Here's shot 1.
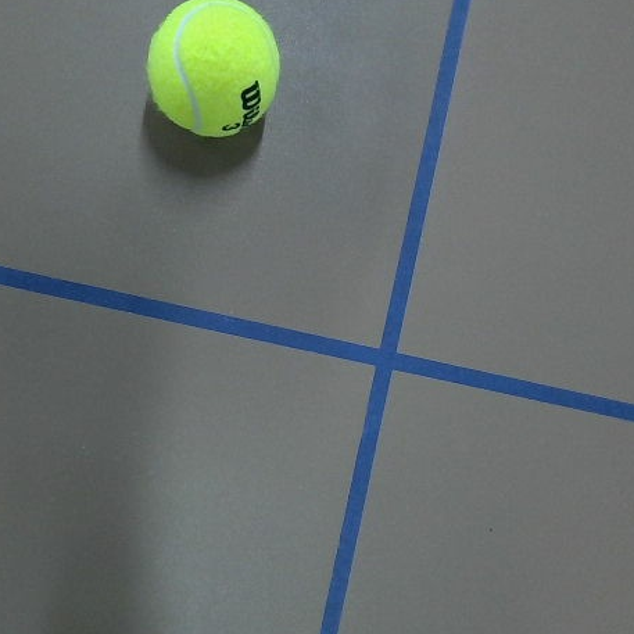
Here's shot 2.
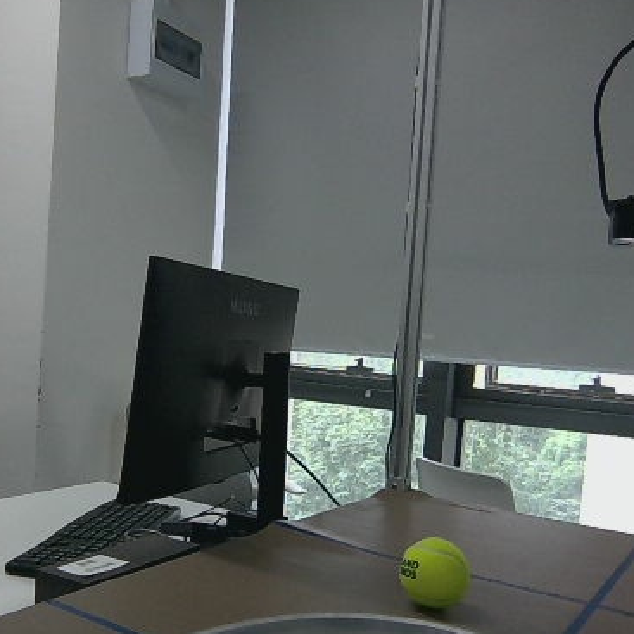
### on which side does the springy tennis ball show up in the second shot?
Right.

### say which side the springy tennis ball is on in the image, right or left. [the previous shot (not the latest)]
Left.

